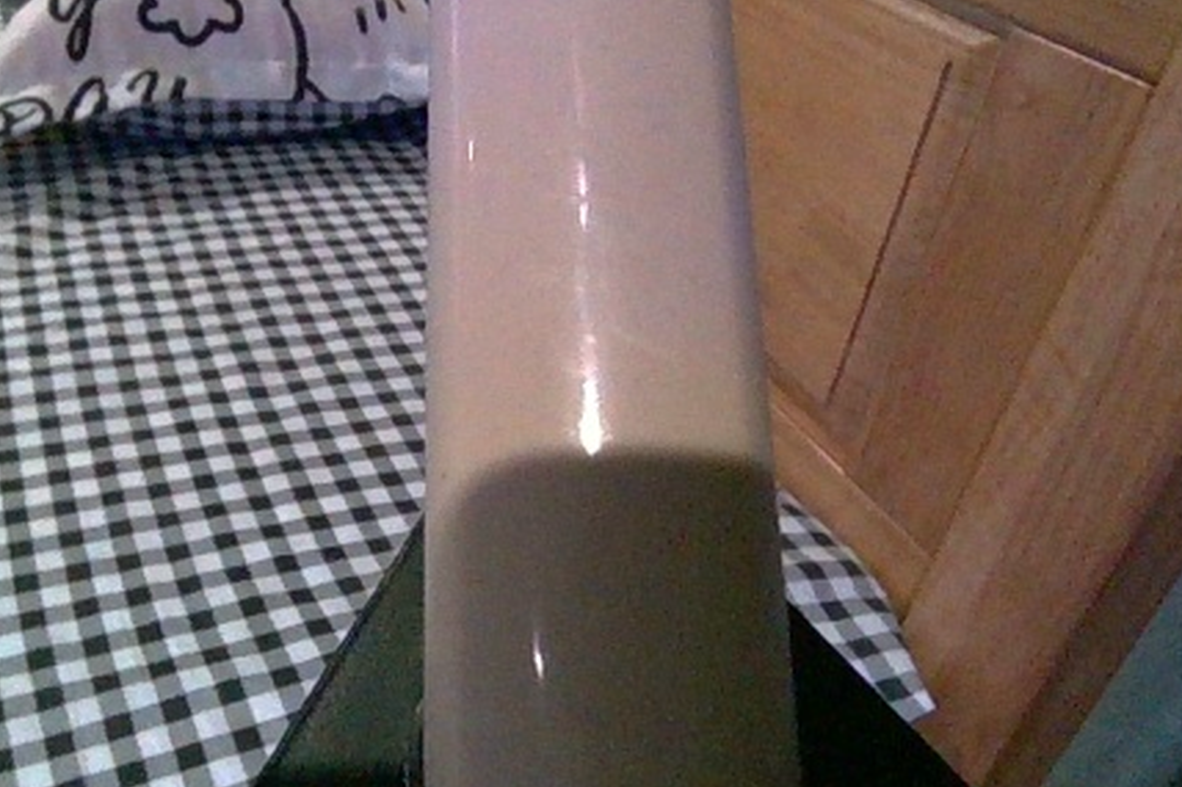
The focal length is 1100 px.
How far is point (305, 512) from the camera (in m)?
0.491
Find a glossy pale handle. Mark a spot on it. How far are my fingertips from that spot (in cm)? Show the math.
Where the fingertips would meet: pixel (554, 539), depth ≈ 10.0 cm
Glossy pale handle: pixel (592, 169), depth ≈ 7.8 cm
Ahead = object depth - fingertip depth = 7.8 - 10.0 = -2.2 cm
Right of the fingertips ≈ 0.1 cm
Down from the fingertips ≈ -3.1 cm
Distance = sqrt(ahead^2 + right^2 + down^2) = sqrt((-2.2)^2 + 0.1^2 + (-3.1)^2) = 3.8 cm
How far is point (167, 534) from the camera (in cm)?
47.1
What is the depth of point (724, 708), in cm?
6.6
